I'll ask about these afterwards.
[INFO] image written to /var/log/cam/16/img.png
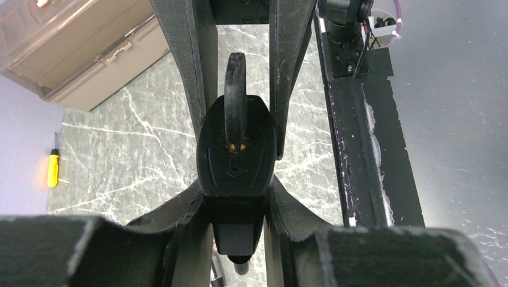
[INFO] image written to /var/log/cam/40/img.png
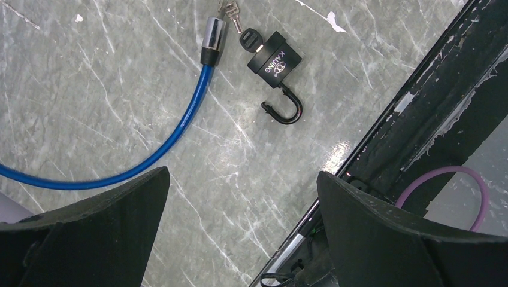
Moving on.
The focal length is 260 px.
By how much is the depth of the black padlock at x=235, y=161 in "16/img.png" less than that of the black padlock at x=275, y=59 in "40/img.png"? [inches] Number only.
9.1
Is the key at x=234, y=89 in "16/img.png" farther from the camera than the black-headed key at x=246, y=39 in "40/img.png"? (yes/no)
no
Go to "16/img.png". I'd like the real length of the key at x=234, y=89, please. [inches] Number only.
1.3
